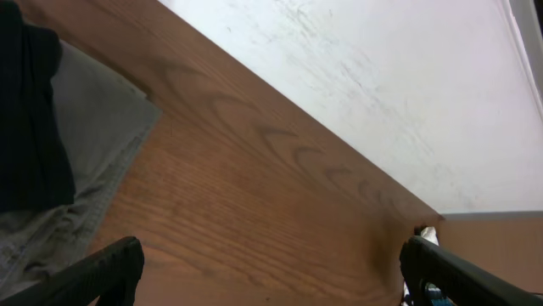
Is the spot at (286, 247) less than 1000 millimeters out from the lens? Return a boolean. true
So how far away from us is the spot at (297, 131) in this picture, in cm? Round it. about 57 centimeters
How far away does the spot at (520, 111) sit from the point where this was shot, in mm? about 490 millimeters
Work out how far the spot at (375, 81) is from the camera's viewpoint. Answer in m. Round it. about 0.48 meters
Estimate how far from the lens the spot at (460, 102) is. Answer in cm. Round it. about 49 centimeters
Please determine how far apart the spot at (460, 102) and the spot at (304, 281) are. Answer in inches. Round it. about 17 inches
